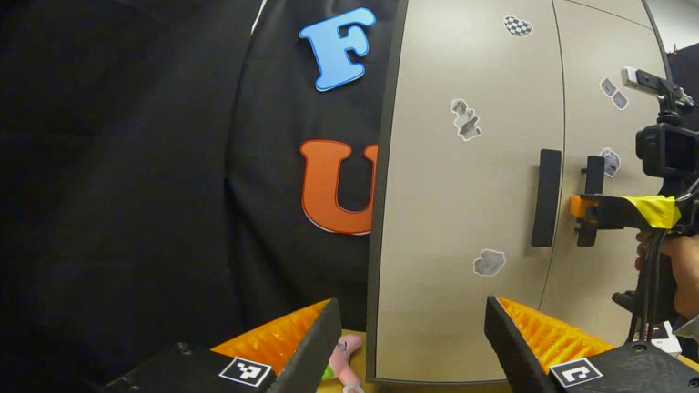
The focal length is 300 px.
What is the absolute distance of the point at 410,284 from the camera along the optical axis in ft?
1.252

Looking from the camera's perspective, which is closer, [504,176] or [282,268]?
[504,176]

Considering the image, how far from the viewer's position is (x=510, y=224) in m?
0.343

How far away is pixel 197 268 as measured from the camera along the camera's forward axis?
2.252ft

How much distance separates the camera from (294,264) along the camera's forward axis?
0.855 m

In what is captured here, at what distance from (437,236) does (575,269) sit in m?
0.225

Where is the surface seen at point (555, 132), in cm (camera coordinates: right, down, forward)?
(27.8, -9.9, 31.6)

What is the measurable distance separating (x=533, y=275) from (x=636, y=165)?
26.1 cm

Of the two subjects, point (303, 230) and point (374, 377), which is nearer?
point (374, 377)

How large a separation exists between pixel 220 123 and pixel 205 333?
661mm

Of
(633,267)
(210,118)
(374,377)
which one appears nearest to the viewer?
(633,267)

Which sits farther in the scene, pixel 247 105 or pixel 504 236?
pixel 247 105

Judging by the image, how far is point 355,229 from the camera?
32.43 inches

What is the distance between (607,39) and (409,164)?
0.431 meters

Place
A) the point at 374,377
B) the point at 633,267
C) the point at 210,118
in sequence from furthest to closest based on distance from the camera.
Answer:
1. the point at 210,118
2. the point at 374,377
3. the point at 633,267

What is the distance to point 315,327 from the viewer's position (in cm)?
12.1

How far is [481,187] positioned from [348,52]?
0.735 m

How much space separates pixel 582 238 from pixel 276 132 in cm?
80.7

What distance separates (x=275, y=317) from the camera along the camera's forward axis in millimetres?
872

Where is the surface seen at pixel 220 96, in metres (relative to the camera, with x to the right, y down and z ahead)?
(-0.382, -0.302, 0.728)

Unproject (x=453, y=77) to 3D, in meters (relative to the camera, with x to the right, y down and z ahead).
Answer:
(0.135, -0.184, 0.345)

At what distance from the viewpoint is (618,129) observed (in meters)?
0.285

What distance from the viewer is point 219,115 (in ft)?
2.425
